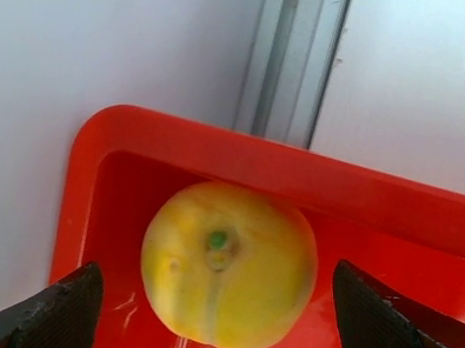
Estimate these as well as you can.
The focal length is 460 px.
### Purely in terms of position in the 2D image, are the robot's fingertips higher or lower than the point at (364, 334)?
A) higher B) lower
A

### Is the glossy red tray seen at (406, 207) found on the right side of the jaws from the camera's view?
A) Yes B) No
A

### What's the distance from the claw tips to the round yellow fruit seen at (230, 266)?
13 mm.

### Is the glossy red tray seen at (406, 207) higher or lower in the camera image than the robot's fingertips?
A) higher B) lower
A

